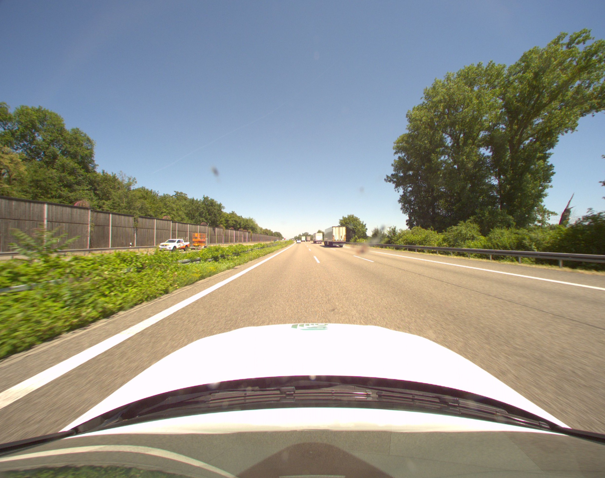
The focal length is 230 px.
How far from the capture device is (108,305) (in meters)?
4.83

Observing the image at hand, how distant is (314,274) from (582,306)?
7.45 metres

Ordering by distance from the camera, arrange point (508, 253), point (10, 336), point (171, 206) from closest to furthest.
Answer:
point (10, 336) → point (508, 253) → point (171, 206)

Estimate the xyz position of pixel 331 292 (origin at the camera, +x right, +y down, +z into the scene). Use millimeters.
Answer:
(704, 1532, 6366)

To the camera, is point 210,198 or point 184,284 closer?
point 184,284

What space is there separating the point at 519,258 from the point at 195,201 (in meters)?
66.0

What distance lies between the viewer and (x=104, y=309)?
4.65 meters

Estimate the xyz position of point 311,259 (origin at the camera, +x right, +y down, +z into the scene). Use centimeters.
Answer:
(34, 164, 1704)

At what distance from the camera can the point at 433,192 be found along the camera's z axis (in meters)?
57.4

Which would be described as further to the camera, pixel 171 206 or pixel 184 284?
pixel 171 206

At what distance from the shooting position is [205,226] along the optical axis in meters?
57.8

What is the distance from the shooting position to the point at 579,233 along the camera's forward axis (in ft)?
42.6

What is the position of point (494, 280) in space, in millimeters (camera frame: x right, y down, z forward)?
(6444, 1460, 7786)

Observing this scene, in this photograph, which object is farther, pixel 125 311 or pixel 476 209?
pixel 476 209

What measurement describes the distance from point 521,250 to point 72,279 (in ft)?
72.6

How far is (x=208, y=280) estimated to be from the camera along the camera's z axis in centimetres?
880

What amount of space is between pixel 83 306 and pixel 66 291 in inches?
15.7

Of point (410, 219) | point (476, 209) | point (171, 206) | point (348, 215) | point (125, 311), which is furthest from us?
point (348, 215)

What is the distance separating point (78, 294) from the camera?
439 cm

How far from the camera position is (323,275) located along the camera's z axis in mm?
9543

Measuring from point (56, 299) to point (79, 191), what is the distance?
45935 mm

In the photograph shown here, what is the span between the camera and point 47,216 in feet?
73.1

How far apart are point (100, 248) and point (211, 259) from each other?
2672 cm
